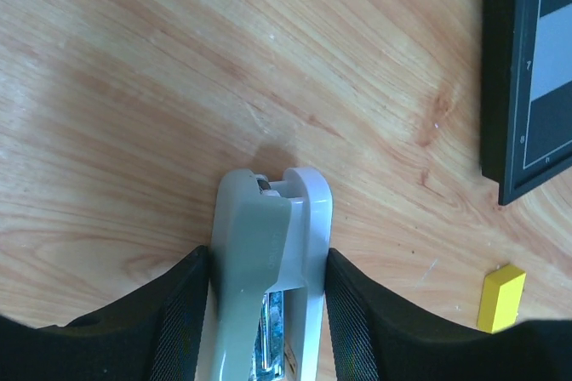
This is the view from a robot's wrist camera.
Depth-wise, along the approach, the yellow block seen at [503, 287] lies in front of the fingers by 36 mm.
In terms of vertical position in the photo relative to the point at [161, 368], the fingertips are further up.
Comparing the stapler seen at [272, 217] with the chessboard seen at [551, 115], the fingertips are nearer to the stapler.
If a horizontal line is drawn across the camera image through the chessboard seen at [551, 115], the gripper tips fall below it.
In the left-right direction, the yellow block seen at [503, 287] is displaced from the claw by 156 mm to the right.
